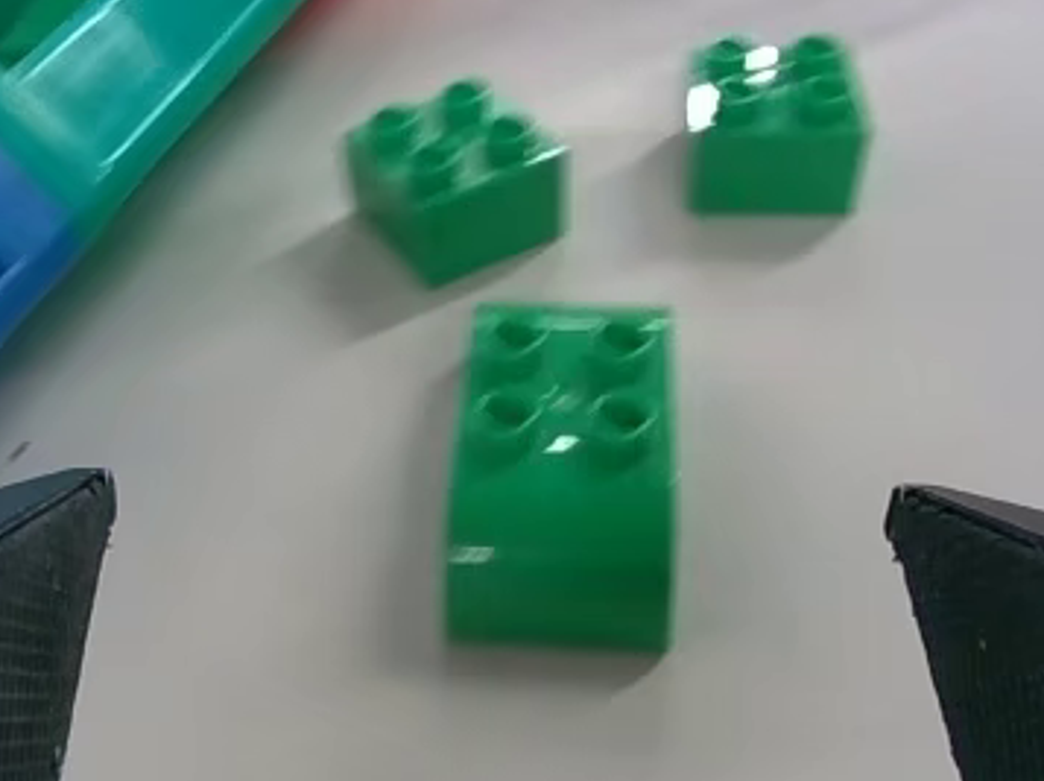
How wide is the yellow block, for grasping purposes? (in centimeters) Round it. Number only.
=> not found
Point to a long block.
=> 562,475
